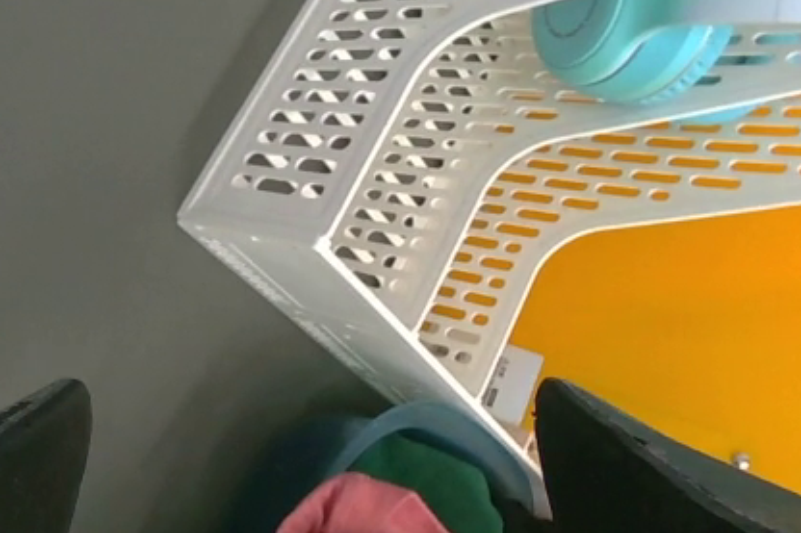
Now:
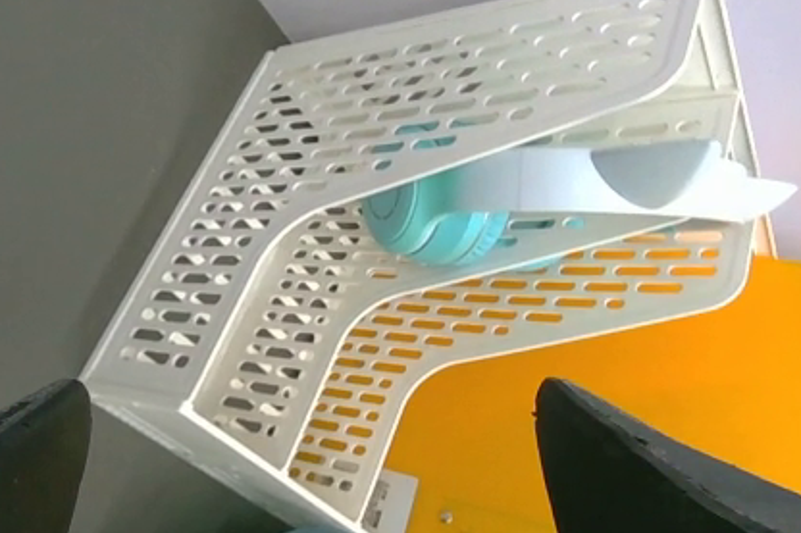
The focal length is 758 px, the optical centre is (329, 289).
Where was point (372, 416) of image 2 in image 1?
[497, 283]
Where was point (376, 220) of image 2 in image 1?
[554, 39]
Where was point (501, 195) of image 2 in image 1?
[750, 1]
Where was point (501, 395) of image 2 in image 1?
[647, 273]
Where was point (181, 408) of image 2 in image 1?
[316, 244]
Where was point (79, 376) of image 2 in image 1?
[182, 205]
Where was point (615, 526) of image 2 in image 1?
on the gripper
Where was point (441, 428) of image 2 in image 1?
[572, 303]
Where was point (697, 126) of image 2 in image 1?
out of view
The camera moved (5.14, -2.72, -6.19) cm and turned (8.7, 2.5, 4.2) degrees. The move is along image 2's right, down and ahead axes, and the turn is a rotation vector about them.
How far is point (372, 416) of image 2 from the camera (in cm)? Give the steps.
In image 1: (497, 283)
Lens distortion: small
Without the rotation = (497, 283) rotated by (-8.7, -2.5, -4.2) degrees = (467, 387)
Parallax in x = 467 − 372 = 95 px
Pixels from centre = 467 − 329 = 138 px
Depth = (focal length × move right − pixels from centre × move ahead) ÷ parallax = (758 × 5.14 − 138 × (-6.19)) ÷ 95 = (3896.12 − (-854.22)) ÷ 95 = 4750.34 ÷ 95 = 50.0 cm
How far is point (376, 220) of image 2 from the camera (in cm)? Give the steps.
In image 1: (554, 39)
Lens distortion: small
Without the rotation = (554, 39) rotated by (-8.7, -2.5, -4.2) degrees = (497, 150)
Parallax in x = 497 − 376 = 121 px
Pixels from centre = 497 − 329 = 168 px
Depth = (focal length × move right − pixels from centre × move ahead) ÷ parallax = (758 × 5.14 − 168 × (-6.19)) ÷ 121 = (3896.12 − (-1039.92)) ÷ 121 = 4936.04 ÷ 121 = 40.8 cm
